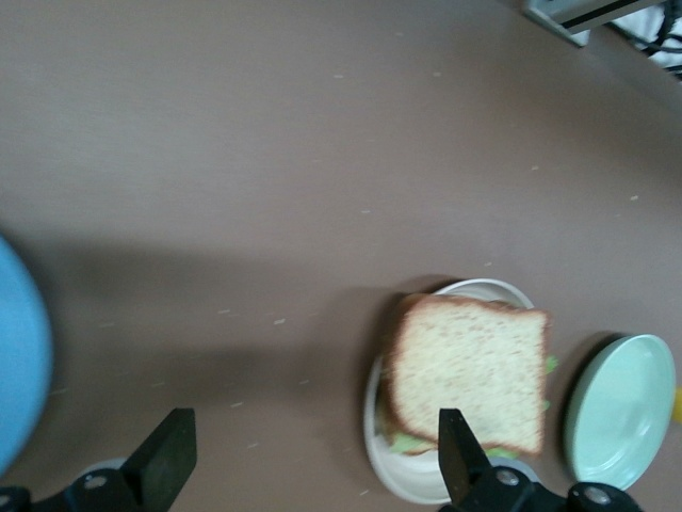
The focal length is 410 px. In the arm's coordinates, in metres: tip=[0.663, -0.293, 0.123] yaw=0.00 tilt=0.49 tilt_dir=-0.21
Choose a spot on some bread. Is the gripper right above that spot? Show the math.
Bread: pixel (467, 354)
Where the gripper would land: (240, 323)
Offset right in the image ≈ 0.165 m
Offset up in the image ≈ -0.043 m
Image right, in the arm's axes = (cos(yaw), sin(yaw)) = (cos(0.00), sin(0.00)) = (1.000, 0.000)
Image up, in the arm's axes = (-sin(yaw), cos(yaw)) = (0.000, 1.000)
Move = offset right · image right + offset up · image up = 0.165 · (1.000, 0.000) + (-0.043) · (0.000, 1.000) = (0.165, -0.043) m
New position = tip + move = (0.663, -0.293) + (0.165, -0.043) = (0.828, -0.336) m
Length of the move = √(0.165² + (-0.043)²) = 0.171 m
Lined up (within 0.02 m)? 0.171 ≥ 0.02, so no
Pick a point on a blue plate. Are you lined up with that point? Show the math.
Blue plate: pixel (25, 325)
Where the gripper would land: (240, 323)
Offset right in the image ≈ -0.112 m
Offset up in the image ≈ 0.025 m
Image right, in the arm's axes = (cos(yaw), sin(yaw)) = (cos(0.00), sin(0.00)) = (1.000, 0.000)
Image up, in the arm's axes = (-sin(yaw), cos(yaw)) = (0.000, 1.000)
Move = offset right · image right + offset up · image up = -0.112 · (1.000, 0.000) + 0.025 · (0.000, 1.000) = (-0.112, 0.025) m
New position = tip + move = (0.663, -0.293) + (-0.112, 0.025) = (0.551, -0.268) m
Length of the move = √((-0.112)² + 0.025²) = 0.115 m
Lined up (within 0.02 m)? 0.115 ≥ 0.02, so no
